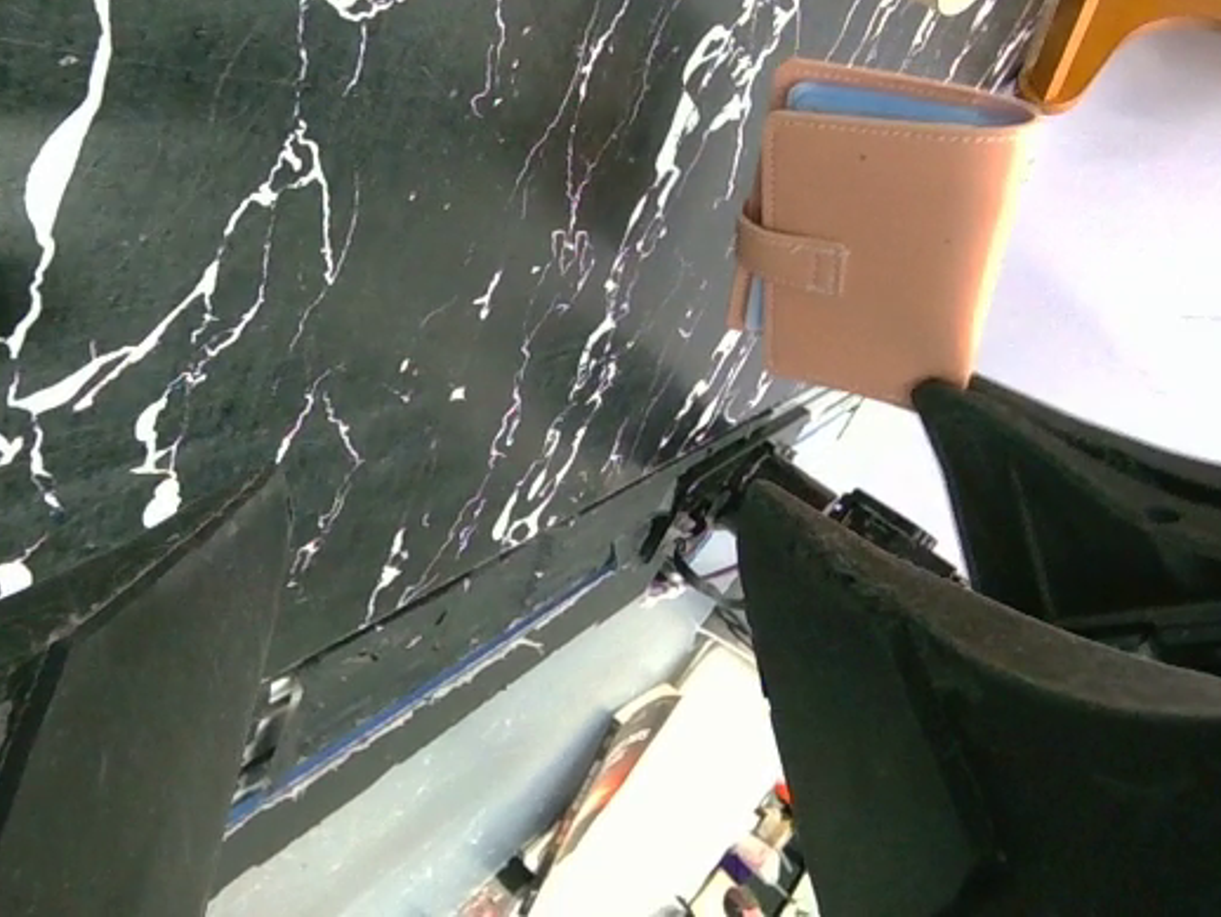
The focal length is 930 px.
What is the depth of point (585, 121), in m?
0.244
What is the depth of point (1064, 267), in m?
0.731
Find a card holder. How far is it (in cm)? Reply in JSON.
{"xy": [882, 199], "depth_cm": 27.2}
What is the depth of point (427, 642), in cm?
37.0
